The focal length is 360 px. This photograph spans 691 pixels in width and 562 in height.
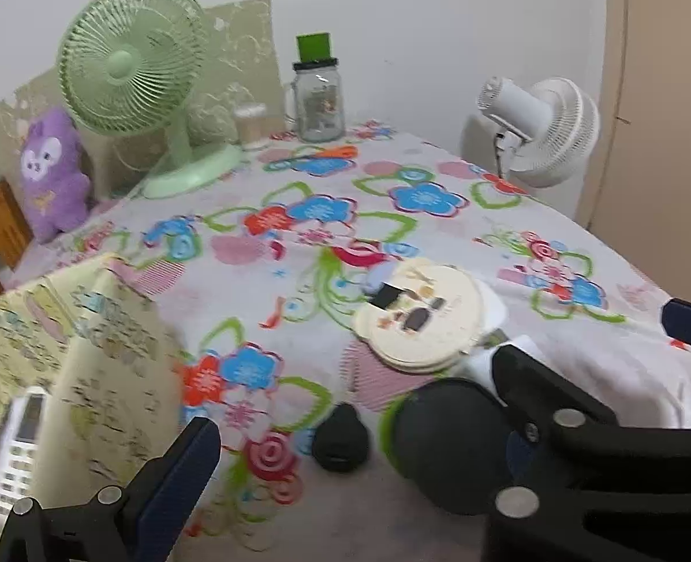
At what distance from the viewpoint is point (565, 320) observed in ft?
0.703

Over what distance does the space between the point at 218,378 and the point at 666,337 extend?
32.9cm

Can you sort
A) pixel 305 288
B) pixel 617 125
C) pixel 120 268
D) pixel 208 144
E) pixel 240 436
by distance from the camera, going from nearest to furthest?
1. pixel 120 268
2. pixel 240 436
3. pixel 305 288
4. pixel 208 144
5. pixel 617 125

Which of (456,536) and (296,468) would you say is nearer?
(456,536)

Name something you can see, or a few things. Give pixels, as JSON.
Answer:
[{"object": "yellow storage box", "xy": [46, 368]}]

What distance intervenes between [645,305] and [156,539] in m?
0.340

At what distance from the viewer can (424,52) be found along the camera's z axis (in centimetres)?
65.2

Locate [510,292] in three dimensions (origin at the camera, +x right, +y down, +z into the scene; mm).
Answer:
(118, 6, 236)

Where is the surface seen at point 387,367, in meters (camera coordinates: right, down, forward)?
(0.024, 0.051, 0.204)

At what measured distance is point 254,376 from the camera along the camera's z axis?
0.208 metres

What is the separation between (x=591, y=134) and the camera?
21.99 inches

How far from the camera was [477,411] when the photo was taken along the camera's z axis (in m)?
0.149

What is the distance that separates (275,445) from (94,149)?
625mm

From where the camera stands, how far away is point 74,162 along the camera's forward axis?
432mm

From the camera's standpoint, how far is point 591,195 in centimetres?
105.5

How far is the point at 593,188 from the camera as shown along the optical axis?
1.035 metres

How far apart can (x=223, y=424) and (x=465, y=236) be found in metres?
0.247

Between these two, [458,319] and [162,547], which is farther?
[458,319]
